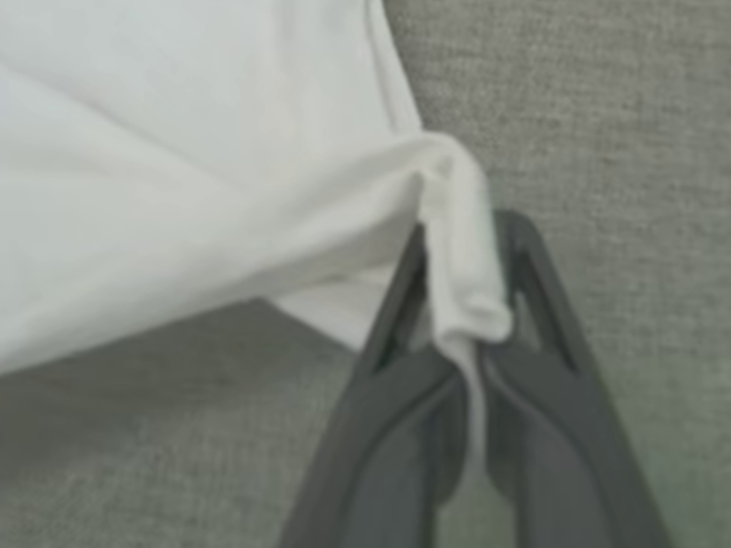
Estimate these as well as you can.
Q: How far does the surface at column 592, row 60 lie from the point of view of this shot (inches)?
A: Approx. 5.7 inches.
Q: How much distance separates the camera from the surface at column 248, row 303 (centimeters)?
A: Approx. 14.5 centimeters.
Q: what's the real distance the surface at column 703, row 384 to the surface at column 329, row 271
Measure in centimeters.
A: Approx. 5.7 centimeters.
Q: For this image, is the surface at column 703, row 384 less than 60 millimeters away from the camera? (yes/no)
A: No.
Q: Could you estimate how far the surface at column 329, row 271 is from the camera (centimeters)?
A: Approx. 13.5 centimeters.
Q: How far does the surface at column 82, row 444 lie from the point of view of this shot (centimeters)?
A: Approx. 14.2 centimeters.
